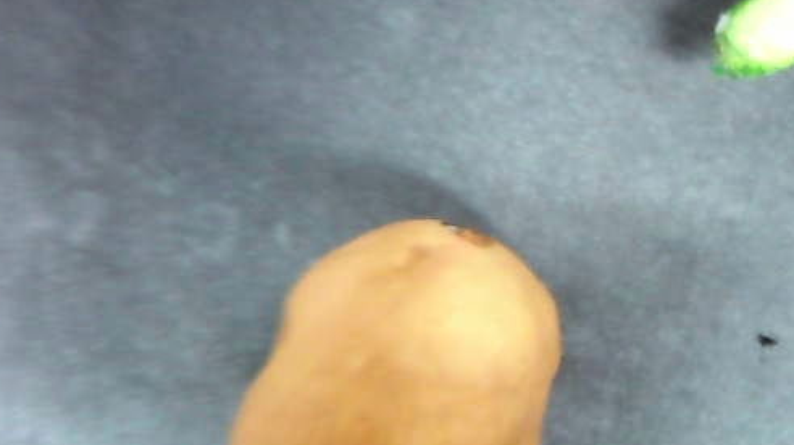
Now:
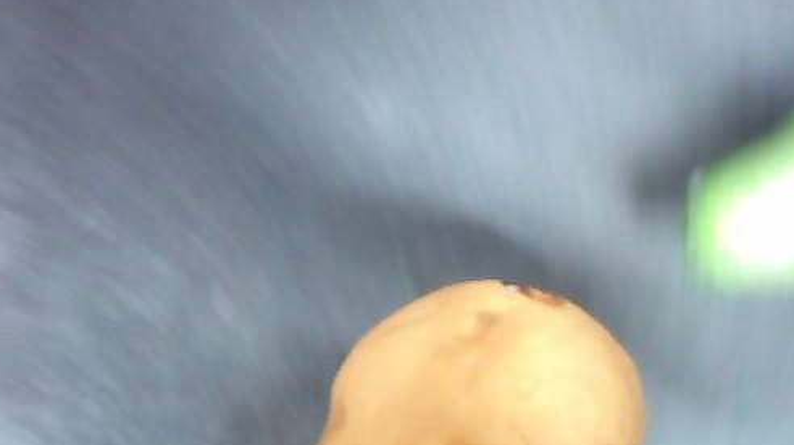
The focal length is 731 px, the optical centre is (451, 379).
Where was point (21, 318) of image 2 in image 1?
[105, 281]
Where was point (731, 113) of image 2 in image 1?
out of view
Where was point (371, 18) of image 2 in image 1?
out of view
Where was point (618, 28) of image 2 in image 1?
out of view
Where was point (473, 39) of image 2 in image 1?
out of view
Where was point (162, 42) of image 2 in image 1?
out of view
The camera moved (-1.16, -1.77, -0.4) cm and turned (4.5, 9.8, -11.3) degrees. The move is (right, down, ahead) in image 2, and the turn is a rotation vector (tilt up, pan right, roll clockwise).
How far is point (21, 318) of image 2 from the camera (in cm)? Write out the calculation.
Match in image 1: (105, 281)
Lens distortion: small
With the camera's turn undone = (105, 281) rotated by (-4.5, -9.8, 11.3) degrees = (-33, 247)
Disparity in y = 247 - 318 = -71 px
Pixels from centre = 247 - 379 = -132 px
Depth = (focal length * move down - pixels from centre * move ahead) / disparity = (731 * (-1.77) - (-132) * (-0.4)) / (-71) = (-1293.87 - 52.8) / (-71) = -1346.67 / (-71) = 19.0 cm
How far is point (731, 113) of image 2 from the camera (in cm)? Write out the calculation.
Match in image 1: out of view, so can't triangulate
Estimated depth ~ 16.2 cm
